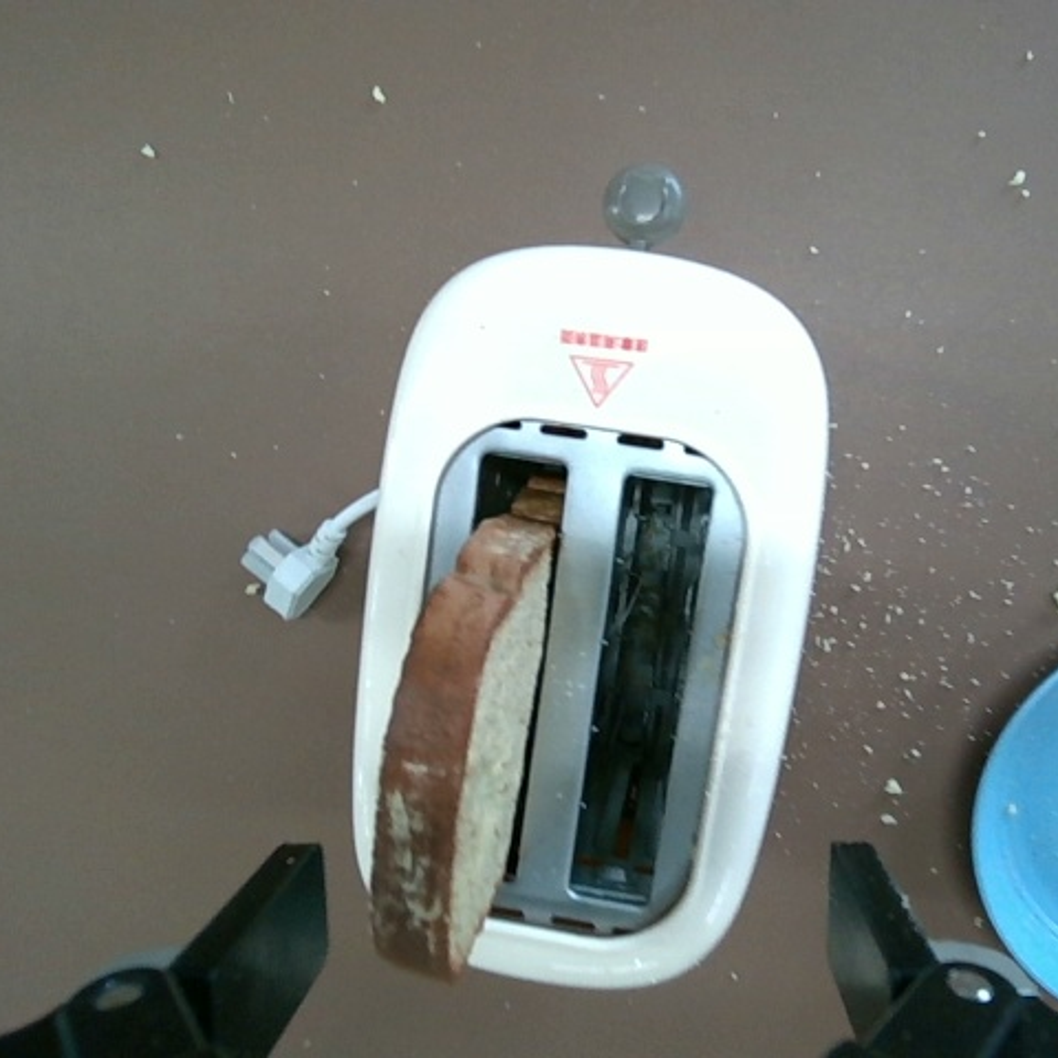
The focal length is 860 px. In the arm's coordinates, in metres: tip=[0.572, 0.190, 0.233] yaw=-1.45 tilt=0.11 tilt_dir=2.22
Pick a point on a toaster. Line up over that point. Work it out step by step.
Toaster: pixel (770, 430)
Spot straight below the gripper: (631, 696)
Offset right in the image ≈ 0.041 m
Offset up in the image ≈ 0.081 m
Image right, in the arm's axes = (cos(yaw), sin(yaw)) = (cos(-1.45), sin(-1.45)) = (0.121, -0.993)
Image up, in the arm's axes = (-sin(yaw), cos(yaw)) = (0.993, 0.121)
Move = offset right × image right + offset up × image up = 0.041 × (0.121, -0.993) + 0.081 × (0.993, 0.121) = (0.085, -0.031) m
Target = tip + move = (0.572, 0.190) + (0.085, -0.031) = (0.657, 0.159) m
Length of the move = √(0.085² + (-0.031)²) = 0.090 m
Lined up before moving (within 0.02 m)? 0.090 ≥ 0.02, so no
